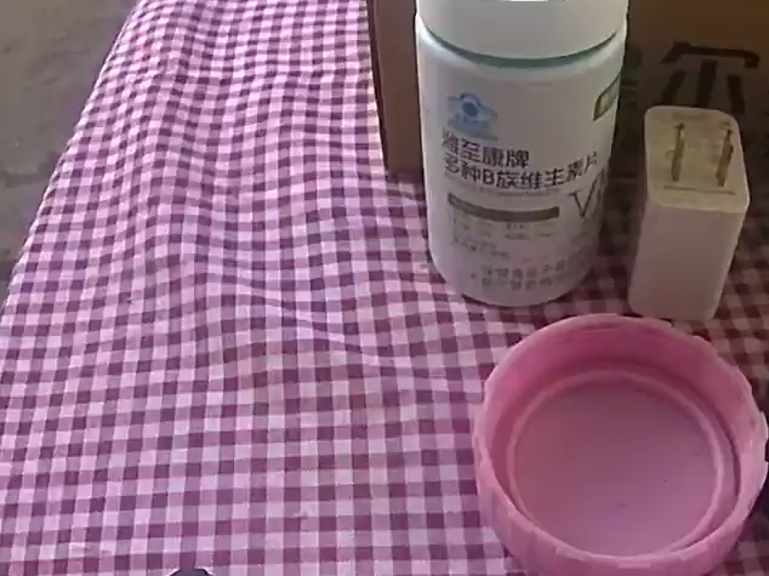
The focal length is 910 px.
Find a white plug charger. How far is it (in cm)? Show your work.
Location: (691, 214)
Edges: (641, 211), (743, 220)
Span in pixels = sqrt((743 - 641)^2 + (220 - 211)^2) = 102 px
True span ≈ 2.7 cm
Depth = focal length * true span / span in pixels = 910 * 2.7 / 102 = 24.1 cm
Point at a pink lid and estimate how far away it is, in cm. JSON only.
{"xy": [619, 474], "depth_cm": 22.9}
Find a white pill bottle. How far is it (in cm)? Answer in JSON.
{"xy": [522, 104], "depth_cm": 20.3}
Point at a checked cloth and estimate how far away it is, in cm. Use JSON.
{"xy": [224, 323], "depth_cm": 25.5}
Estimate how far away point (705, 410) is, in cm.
23.6
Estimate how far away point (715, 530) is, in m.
0.20
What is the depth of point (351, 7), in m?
0.35
